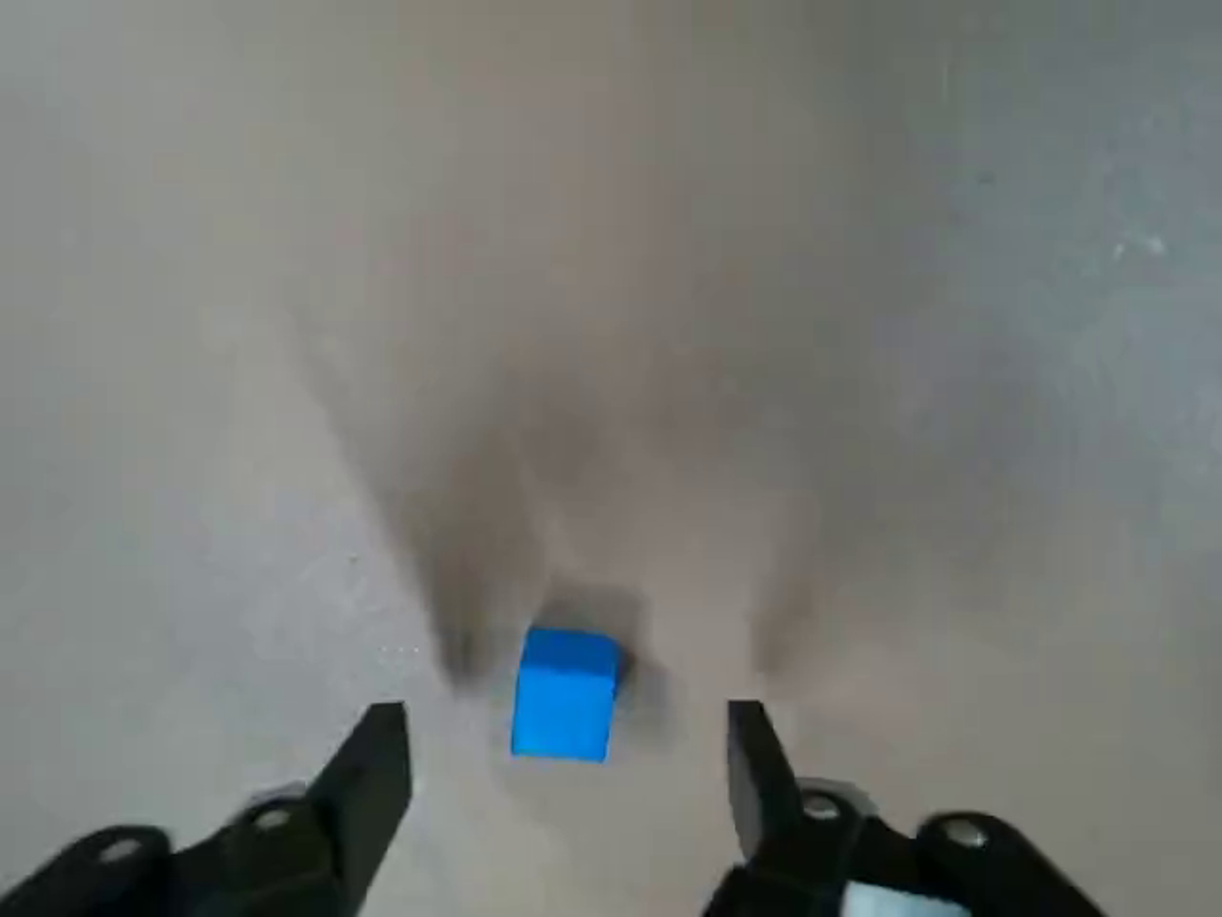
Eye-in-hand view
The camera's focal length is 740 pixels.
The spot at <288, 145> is 0 millimeters above the table.
